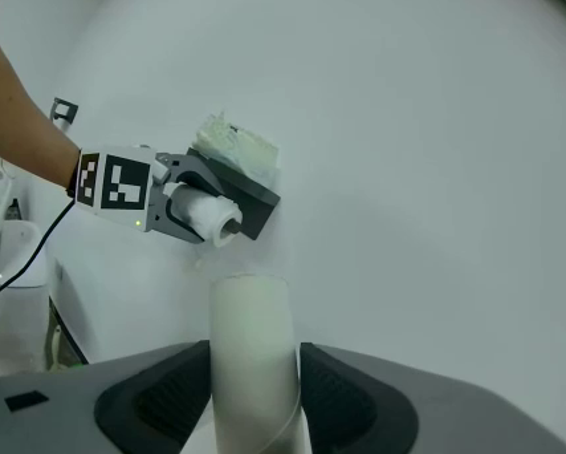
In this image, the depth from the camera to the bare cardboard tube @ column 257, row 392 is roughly 0.09m.
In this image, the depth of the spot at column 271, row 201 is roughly 0.34m.
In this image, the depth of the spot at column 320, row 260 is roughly 0.35m.
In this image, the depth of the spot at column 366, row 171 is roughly 0.33m.
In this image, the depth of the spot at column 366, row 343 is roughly 0.32m.
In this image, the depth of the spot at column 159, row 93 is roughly 0.45m.
